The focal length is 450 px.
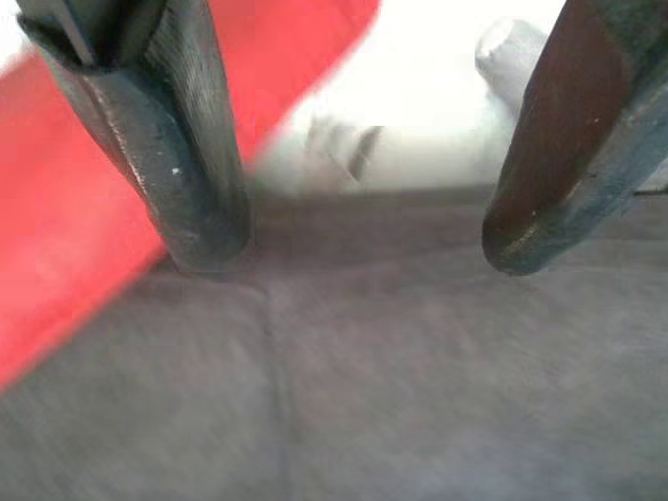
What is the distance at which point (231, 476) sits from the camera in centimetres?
49.9

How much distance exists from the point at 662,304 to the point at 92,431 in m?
0.573

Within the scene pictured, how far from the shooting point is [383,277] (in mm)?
446

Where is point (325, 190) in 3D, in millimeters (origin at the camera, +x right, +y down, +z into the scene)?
(-15, -107, 813)

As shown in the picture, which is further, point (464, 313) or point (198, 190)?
point (464, 313)

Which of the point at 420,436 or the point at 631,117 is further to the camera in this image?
the point at 420,436

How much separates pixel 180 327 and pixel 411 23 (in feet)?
1.769

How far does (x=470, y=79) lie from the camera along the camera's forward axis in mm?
705

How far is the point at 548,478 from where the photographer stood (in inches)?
18.26

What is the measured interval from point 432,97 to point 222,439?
58.0cm

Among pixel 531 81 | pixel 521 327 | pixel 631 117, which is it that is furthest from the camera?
pixel 521 327

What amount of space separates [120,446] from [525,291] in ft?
1.455

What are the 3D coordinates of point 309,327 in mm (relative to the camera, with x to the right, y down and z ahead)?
(-24, 76, 439)

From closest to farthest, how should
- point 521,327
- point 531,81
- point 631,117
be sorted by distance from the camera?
point 631,117 < point 531,81 < point 521,327

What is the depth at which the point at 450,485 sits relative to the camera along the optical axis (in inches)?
18.62

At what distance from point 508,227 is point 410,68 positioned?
67.7cm

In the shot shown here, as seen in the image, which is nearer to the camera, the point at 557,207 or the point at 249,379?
the point at 557,207

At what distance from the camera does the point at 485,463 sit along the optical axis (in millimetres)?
455

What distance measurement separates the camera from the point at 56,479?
489 millimetres

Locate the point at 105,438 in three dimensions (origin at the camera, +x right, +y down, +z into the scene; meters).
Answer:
(-0.240, 0.198, 0.465)

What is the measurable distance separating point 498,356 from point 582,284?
10.5cm

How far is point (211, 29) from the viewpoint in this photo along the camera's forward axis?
0.071 metres

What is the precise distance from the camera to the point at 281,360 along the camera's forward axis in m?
0.448
